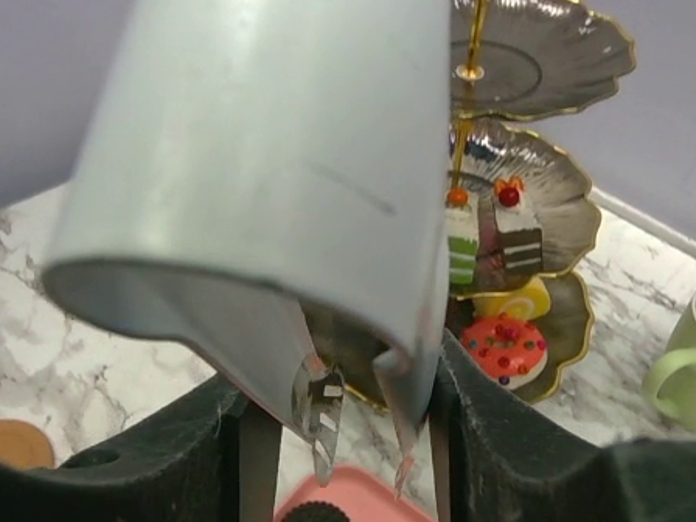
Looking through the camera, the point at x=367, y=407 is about 46.5 centimeters away.
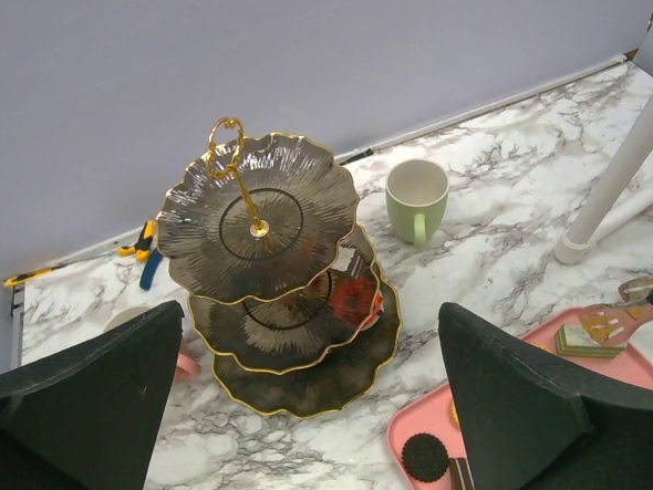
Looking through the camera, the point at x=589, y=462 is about 6.3 centimeters away.
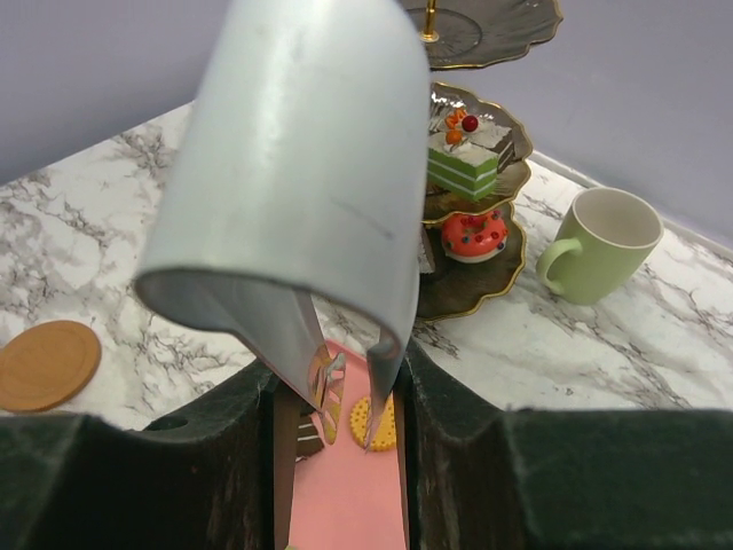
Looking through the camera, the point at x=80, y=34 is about 56.3 centimeters away.
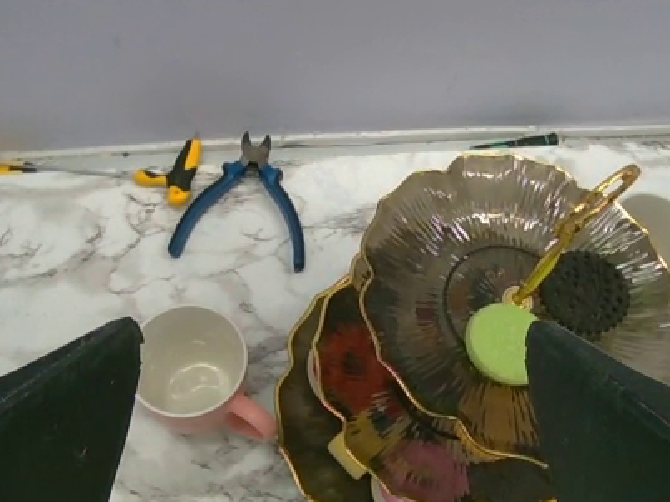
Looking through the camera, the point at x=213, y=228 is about 61.4 centimeters away.
